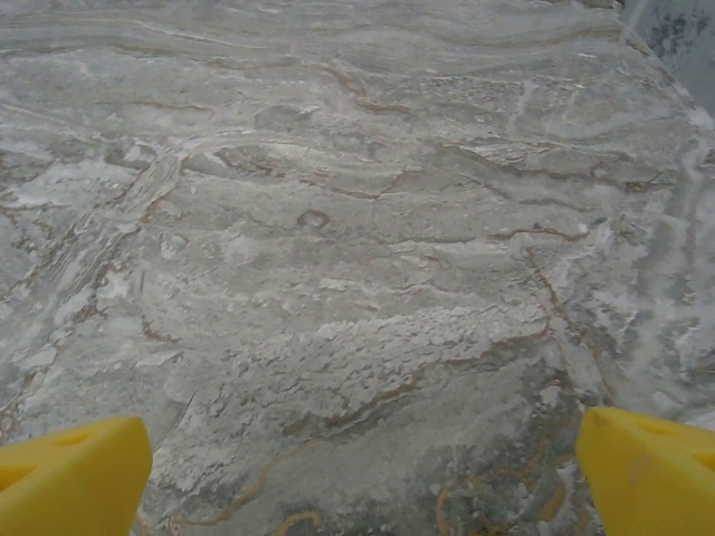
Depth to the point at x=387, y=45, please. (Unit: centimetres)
28.9 centimetres
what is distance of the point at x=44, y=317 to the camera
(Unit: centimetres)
16.8 centimetres
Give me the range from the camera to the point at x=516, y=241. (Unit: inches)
7.7 inches
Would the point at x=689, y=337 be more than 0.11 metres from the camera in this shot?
Yes
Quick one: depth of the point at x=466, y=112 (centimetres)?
24.9 centimetres
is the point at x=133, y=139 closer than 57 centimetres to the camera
Yes
